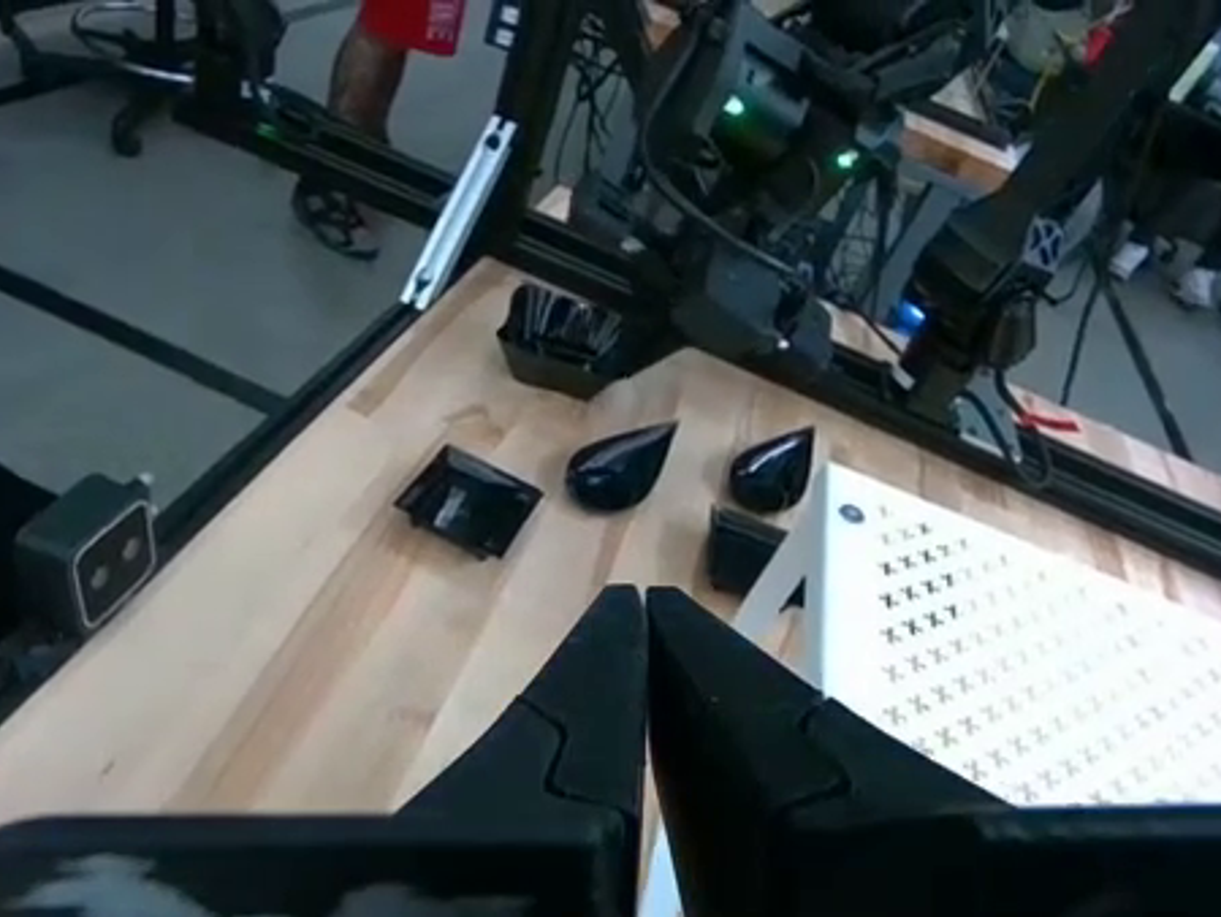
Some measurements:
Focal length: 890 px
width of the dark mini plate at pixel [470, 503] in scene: 6 centimetres
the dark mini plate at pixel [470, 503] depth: 47 centimetres
